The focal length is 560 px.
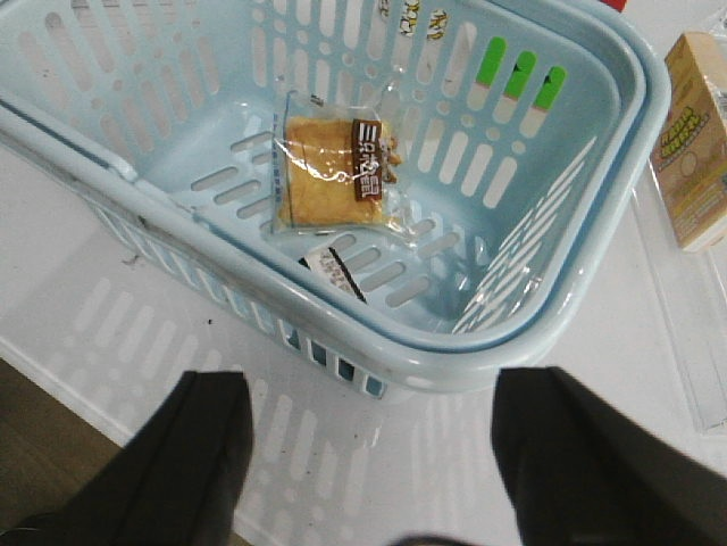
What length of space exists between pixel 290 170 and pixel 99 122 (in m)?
0.124

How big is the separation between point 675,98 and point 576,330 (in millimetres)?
210

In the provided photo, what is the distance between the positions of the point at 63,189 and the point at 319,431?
0.267 meters

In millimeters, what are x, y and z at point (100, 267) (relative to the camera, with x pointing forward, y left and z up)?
(401, 185, -6)

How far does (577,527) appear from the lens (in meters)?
0.074

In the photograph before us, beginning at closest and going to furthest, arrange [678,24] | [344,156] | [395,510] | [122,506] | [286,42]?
1. [122,506]
2. [395,510]
3. [344,156]
4. [286,42]
5. [678,24]

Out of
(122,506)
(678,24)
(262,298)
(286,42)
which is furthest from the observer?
(678,24)

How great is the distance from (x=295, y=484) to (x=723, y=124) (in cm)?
38.2

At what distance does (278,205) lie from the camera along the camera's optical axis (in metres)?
0.389

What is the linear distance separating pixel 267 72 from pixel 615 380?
34.8 cm

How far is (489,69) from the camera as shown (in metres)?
0.339

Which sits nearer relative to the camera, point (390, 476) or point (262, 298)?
point (262, 298)

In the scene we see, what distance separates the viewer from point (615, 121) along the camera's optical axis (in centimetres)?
27.0

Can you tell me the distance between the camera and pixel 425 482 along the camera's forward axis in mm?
352

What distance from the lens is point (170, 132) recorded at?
429 mm

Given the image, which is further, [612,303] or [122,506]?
[612,303]

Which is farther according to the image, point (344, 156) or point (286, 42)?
point (286, 42)

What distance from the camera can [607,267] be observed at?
0.440 meters

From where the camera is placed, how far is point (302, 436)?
0.358 m

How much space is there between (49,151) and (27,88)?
0.376 ft

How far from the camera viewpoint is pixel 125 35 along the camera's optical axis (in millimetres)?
349

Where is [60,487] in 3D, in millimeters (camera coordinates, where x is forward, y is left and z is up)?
(1060, 562, -427)

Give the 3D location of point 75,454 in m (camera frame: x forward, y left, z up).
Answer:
(1.089, 0.549, -0.375)
